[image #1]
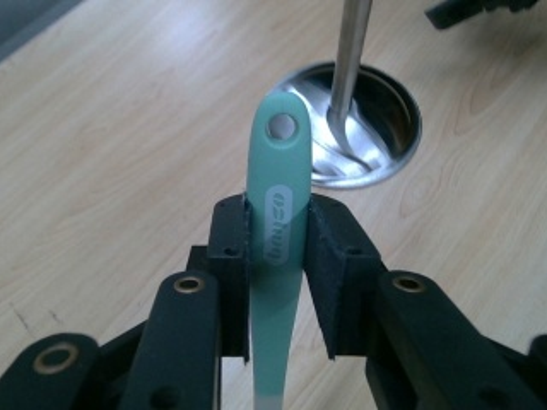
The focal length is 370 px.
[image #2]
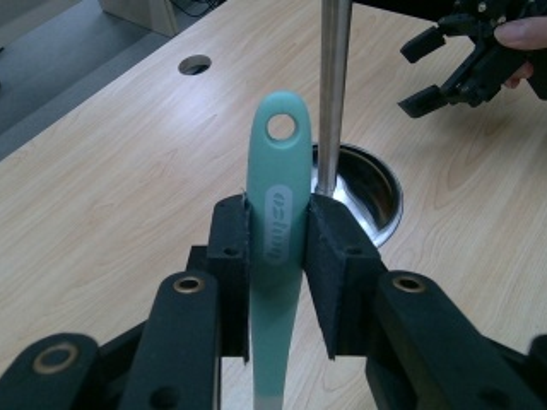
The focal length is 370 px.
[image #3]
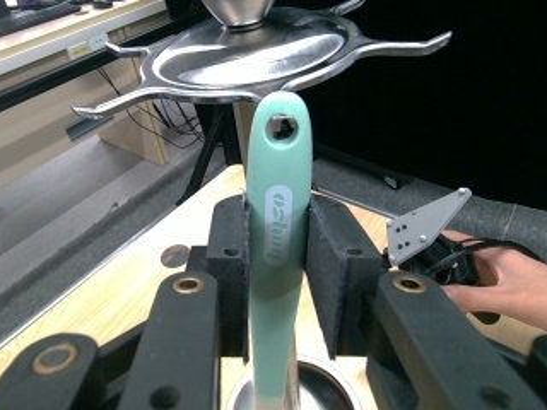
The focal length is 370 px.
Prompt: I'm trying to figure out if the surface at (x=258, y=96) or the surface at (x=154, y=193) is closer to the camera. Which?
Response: The surface at (x=258, y=96)

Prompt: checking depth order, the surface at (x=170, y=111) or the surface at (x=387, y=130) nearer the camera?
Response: The surface at (x=387, y=130)

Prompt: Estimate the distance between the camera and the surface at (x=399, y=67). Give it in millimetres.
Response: 1363 mm

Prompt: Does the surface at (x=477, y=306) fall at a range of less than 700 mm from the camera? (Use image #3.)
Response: Yes

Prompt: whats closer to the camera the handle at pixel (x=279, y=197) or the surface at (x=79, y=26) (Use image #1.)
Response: The handle at pixel (x=279, y=197)

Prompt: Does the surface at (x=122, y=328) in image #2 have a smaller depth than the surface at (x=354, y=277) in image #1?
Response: No

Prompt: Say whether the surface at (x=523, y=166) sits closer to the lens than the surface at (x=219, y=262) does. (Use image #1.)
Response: No

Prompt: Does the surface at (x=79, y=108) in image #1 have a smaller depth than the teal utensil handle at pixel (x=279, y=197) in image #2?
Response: No

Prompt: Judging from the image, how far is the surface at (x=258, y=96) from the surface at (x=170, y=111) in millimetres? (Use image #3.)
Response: 2226 mm

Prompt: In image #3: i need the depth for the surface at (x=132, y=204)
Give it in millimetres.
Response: 1684 mm

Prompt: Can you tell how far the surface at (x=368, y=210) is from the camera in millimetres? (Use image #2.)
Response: 367 mm

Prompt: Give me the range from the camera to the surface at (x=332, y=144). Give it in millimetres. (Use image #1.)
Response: 338 mm

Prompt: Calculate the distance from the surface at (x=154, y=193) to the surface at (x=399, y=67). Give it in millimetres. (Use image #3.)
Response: 1164 mm

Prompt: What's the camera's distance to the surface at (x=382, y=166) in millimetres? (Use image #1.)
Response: 327 mm

